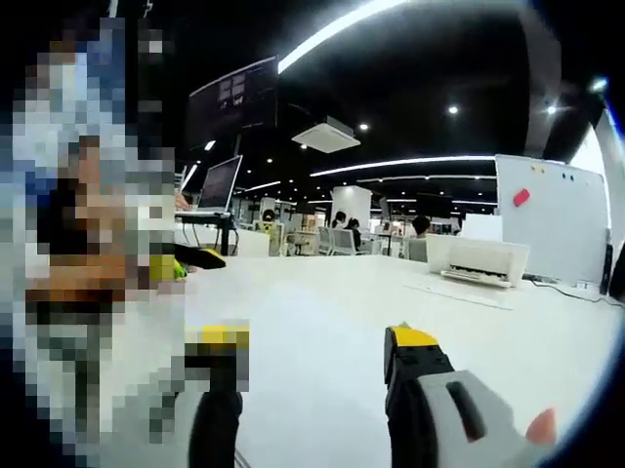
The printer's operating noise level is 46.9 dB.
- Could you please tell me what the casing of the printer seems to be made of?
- The casing seems to be made of plastic.
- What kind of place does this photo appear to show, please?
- An open-plan office
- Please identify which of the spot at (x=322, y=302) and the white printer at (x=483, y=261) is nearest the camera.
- The spot at (x=322, y=302)
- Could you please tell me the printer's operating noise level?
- The printer's operating noise level is 46.9 dB.
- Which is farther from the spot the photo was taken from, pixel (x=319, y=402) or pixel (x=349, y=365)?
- Pixel (x=349, y=365)
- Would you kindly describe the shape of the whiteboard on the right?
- Rectangular and flat
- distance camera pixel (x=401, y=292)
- 419 millimeters
